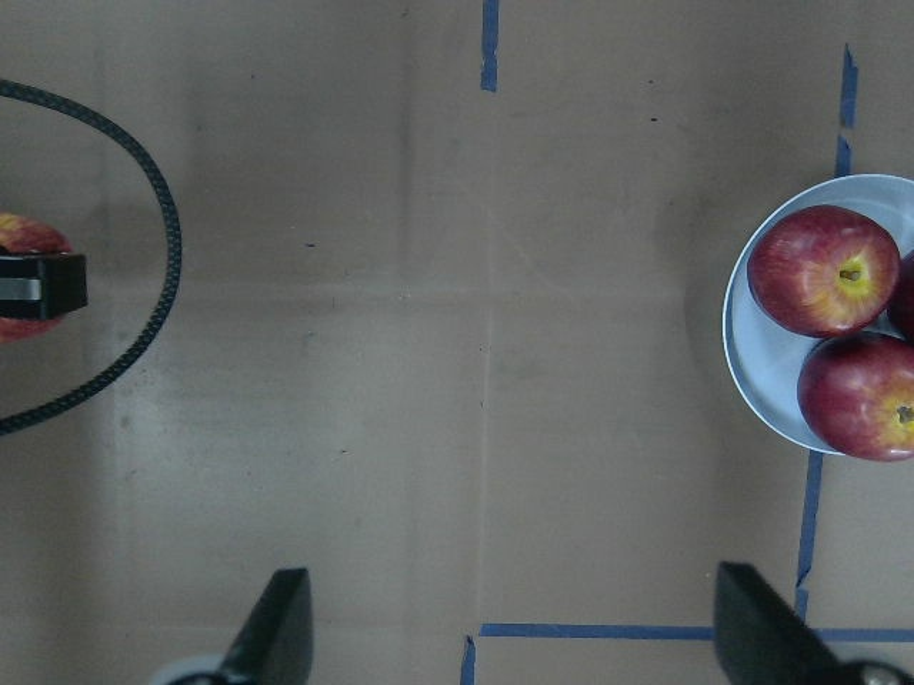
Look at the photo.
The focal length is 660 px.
Query: What left-right and up-down translation of the end effector aligns it with the plate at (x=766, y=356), leaving depth alone in centimeters?
Result: 19.0 right, 2.1 up
Query: The plate: how far in front of the fingers, along the direction the hand points in centimeters? Number only.
Result: 28.8
